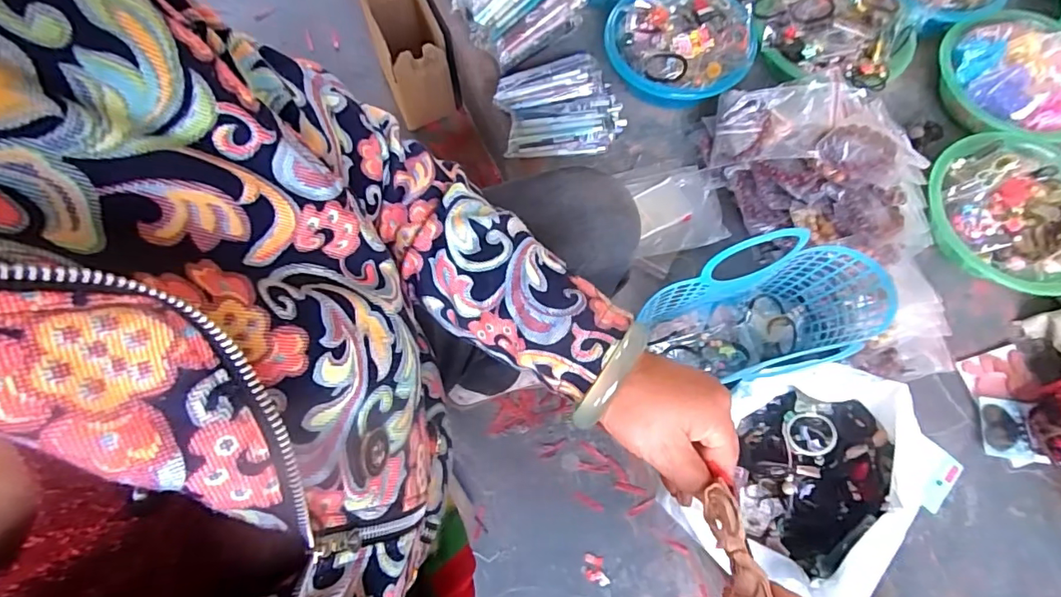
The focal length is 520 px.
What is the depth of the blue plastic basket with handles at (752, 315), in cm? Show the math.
Endpoints: (646, 330), (891, 277)
Actual size ≈ 28.3 cm
Size in the image = √((891 − 646)² + (330 − 277)²) = 251 px
Depth = focal length × actual size ÷ size in the image = 520 × 28.3 ÷ 251 = 58.6 cm
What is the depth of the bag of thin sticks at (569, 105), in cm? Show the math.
Endpoints: (496, 105), (623, 106)
Actual size ≈ 19.4 cm
Size in the image = √((623 − 496)² + (106 − 105)²) = 127 px
Depth = focal length × actual size ÷ size in the image = 520 × 19.4 ÷ 127 = 79.4 cm
